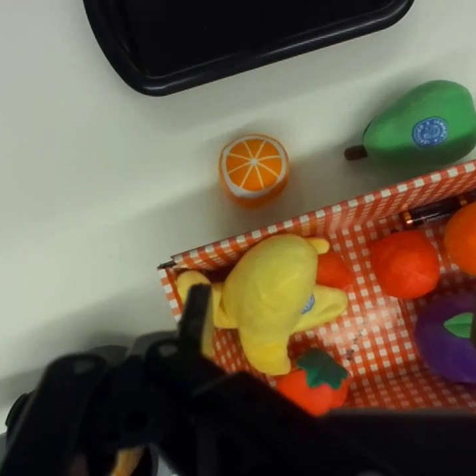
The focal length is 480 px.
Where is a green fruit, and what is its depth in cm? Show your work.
Position in the image: (424, 128)
Endpoints: (413, 164), (415, 88)
Apparent size = √((415 − 413)² + (164 − 88)²) = 76 px
Physical size ≈ 5.4 cm
Distance = focal length × physical size ÷ apparent size = 480 × 5.4 ÷ 76 = 34.1 cm
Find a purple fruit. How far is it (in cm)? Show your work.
Position in the image: (436, 344)
Endpoints: (439, 298), (464, 382)
Apparent size = √((464 − 439)² + (382 − 298)²) = 88 px
Physical size ≈ 6.1 cm
Distance = focal length × physical size ÷ apparent size = 480 × 6.1 ÷ 88 = 33.3 cm
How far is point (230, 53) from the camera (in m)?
0.38
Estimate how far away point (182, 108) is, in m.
0.40
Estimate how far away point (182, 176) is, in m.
0.41
